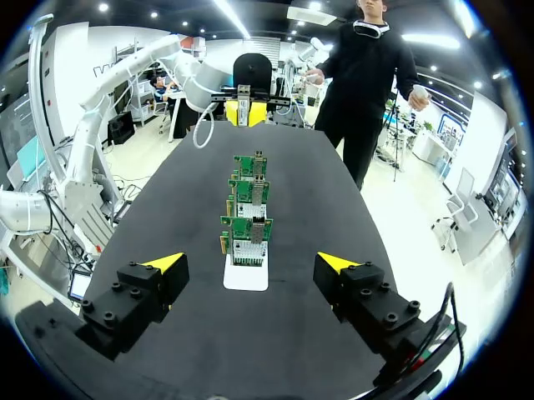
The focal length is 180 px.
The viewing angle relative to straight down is 46°.
